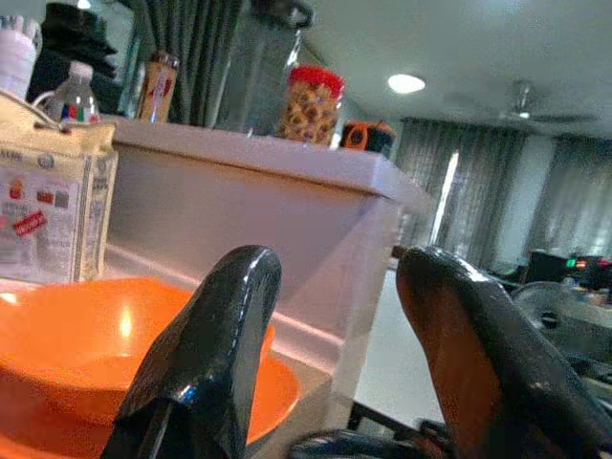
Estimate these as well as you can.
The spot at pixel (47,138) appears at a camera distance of 0.435m.
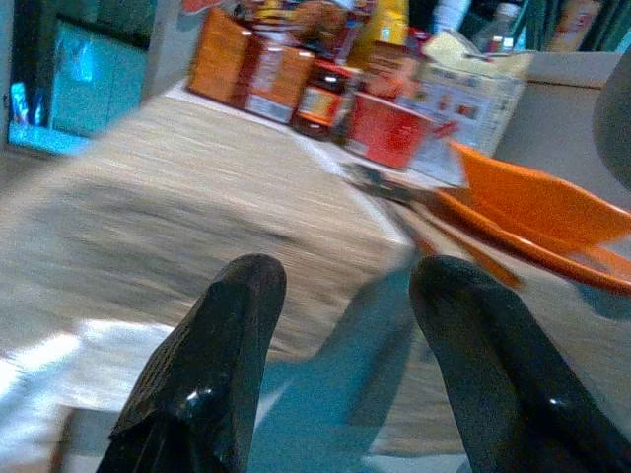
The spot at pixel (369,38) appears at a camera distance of 0.635m.
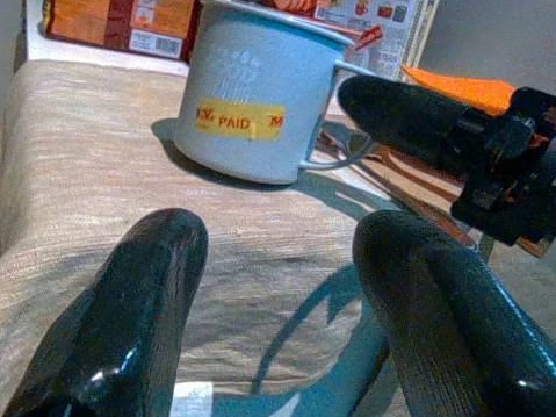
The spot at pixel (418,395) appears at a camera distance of 0.081m.
